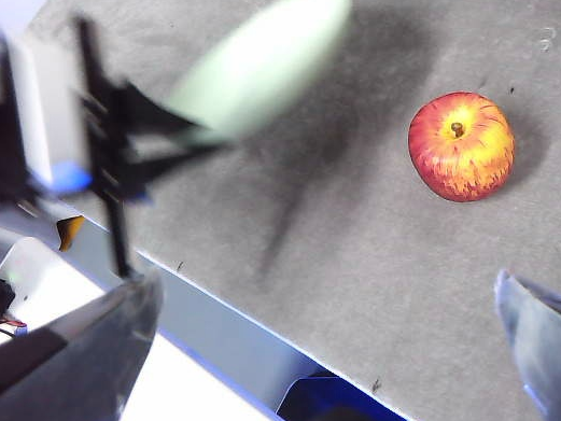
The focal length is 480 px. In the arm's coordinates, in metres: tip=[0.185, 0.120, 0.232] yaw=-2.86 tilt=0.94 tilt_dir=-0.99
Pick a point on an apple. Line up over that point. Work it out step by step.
Apple: pixel (460, 132)
Going straight down, the gripper lands at: (460, 386)
Error right in the picture ~ 0.028 m
Error up in the picture ~ 0.148 m
Picture right, in the arm's axes = (cos(yaw), sin(yaw)) = (cos(-2.86), sin(-2.86)) = (-0.961, -0.278)
Picture up, in the arm's axes = (-sin(yaw), cos(yaw)) = (0.278, -0.961)
Move = error right * picture right + error up * picture up = 0.028 * (-0.961, -0.278) + 0.148 * (0.278, -0.961) = (0.014, -0.150) m
New position = tip + move = (0.185, 0.120) + (0.014, -0.150) = (0.199, -0.030) m
Distance to move = sqrt(0.014**2 + (-0.150)**2) = 0.151 m
Lined up before moving (within 0.02 m)? 0.151 >= 0.02, so no
